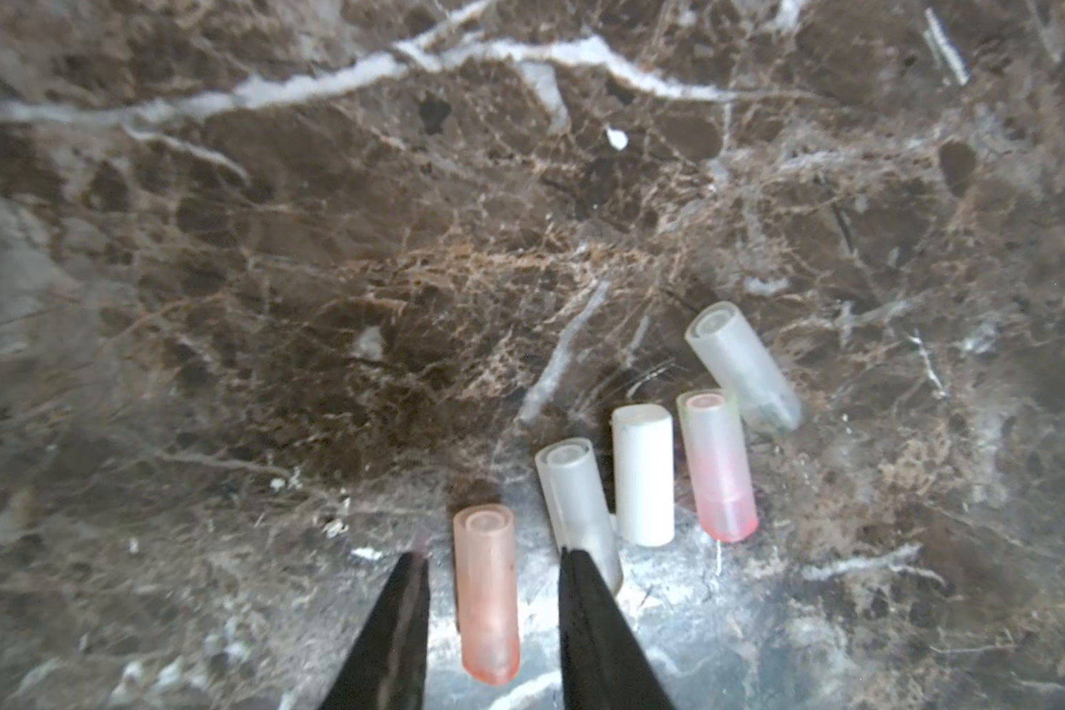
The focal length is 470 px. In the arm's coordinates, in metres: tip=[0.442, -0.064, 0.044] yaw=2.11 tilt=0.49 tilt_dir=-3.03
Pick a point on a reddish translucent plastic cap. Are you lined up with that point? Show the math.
Reddish translucent plastic cap: pixel (486, 590)
Going straight down, the gripper lands at: (478, 536)
Gap right in the image ≈ 0.002 m
Gap up in the image ≈ -0.012 m
Image right, in the arm's axes = (cos(yaw), sin(yaw)) = (cos(2.11), sin(2.11)) = (-0.513, 0.858)
Image up, in the arm's axes = (-sin(yaw), cos(yaw)) = (-0.858, -0.513)
Move = gap right × image right + gap up × image up = 0.002 × (-0.513, 0.858) + (-0.012) × (-0.858, -0.513) = (0.009, 0.008) m
New position = tip + move = (0.442, -0.064) + (0.009, 0.008) = (0.451, -0.056) m
Distance to move = √(0.009² + 0.008²) = 0.012 m
Lined up (within 0.02 m)? 0.012 < 0.02, so yes
